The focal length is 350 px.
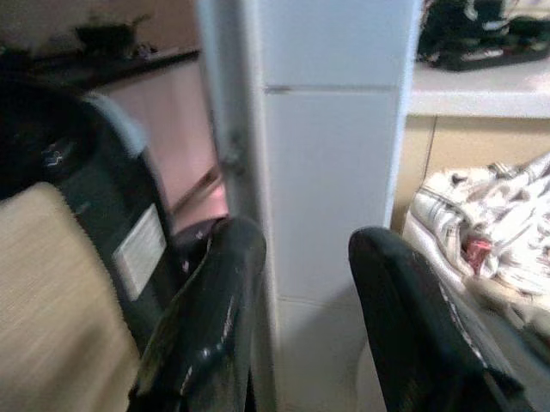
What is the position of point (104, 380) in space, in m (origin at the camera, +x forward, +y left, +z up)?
(0.208, 0.104, -0.104)

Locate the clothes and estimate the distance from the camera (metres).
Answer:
(489, 232), 0.359 metres

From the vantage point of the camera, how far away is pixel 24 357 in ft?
0.529

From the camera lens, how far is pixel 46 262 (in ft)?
0.572

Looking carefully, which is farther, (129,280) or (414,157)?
(414,157)

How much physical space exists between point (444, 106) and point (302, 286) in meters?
0.336

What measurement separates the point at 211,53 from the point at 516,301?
0.326 metres

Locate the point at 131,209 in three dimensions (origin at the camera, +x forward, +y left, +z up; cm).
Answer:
(24.7, 10.4, -0.2)

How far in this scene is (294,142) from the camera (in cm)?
35.2

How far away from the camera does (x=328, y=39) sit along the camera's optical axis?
0.293 meters

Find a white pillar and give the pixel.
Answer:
(332,172)

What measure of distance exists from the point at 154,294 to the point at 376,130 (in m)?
0.243

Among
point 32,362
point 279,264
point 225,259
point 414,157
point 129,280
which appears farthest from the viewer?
point 414,157

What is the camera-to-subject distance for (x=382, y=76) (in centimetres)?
30.2

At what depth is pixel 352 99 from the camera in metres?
0.317

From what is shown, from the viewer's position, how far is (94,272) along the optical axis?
0.668 ft

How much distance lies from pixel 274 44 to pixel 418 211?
0.746ft

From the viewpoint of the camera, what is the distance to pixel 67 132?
0.792 feet

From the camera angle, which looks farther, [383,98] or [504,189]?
[504,189]
